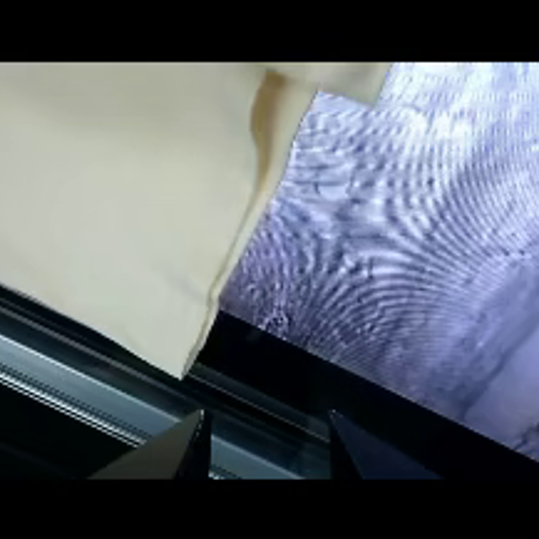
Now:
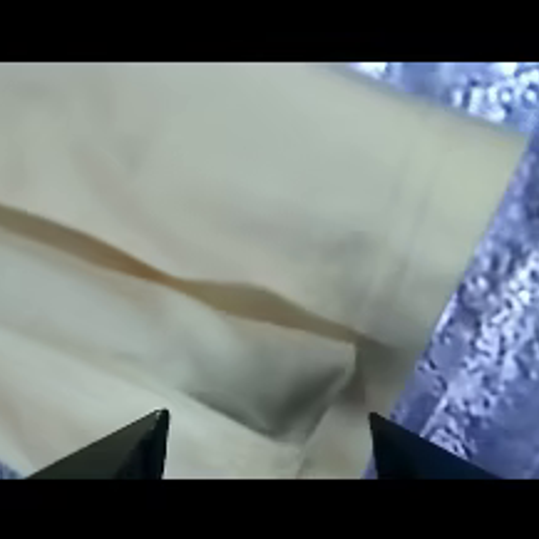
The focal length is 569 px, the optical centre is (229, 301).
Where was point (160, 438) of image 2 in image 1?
on the gripper
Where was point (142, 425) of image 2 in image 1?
on the gripper
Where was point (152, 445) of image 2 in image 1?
on the gripper
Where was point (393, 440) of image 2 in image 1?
on the gripper
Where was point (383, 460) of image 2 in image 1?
on the gripper
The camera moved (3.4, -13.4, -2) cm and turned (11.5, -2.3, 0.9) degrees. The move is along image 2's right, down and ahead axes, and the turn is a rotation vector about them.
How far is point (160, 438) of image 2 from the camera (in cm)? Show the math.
In image 1: it moves with the camera, so can't triangulate
Depth ≈ 18.3 cm
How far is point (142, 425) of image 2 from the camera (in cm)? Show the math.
In image 1: it moves with the camera, so can't triangulate
Depth ≈ 17.5 cm
